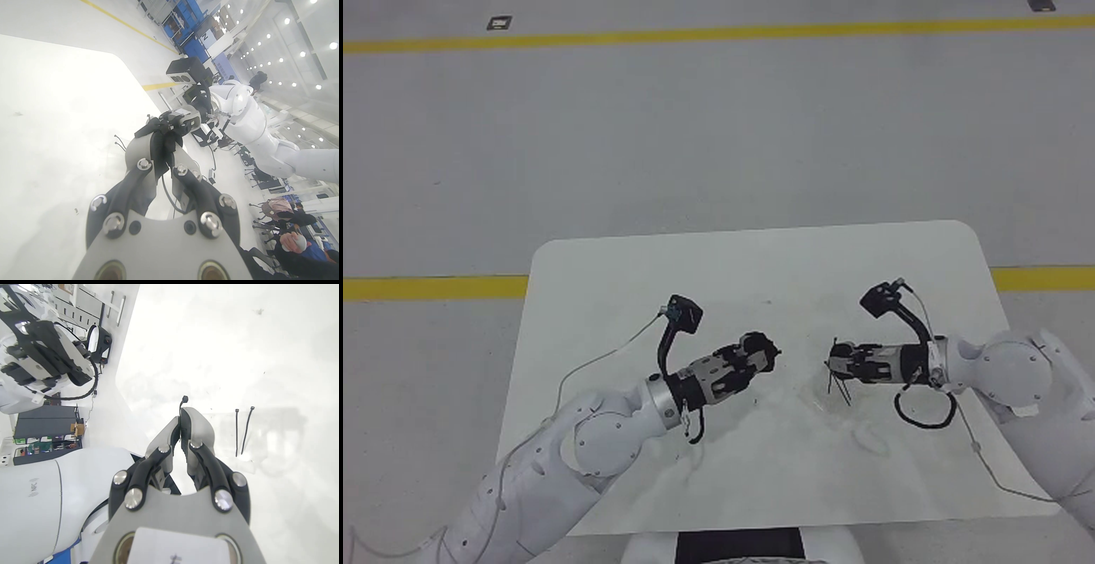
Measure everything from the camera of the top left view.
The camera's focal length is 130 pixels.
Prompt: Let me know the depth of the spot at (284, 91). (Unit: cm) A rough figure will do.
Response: 525 centimeters

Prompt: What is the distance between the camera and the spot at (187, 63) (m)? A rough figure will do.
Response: 0.21 meters

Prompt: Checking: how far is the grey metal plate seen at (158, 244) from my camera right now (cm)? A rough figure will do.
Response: 5 centimeters

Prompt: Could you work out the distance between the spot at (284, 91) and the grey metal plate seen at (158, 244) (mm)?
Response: 7242 millimeters

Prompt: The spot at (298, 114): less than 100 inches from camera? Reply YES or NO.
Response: NO

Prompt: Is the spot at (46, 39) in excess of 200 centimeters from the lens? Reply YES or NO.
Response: NO

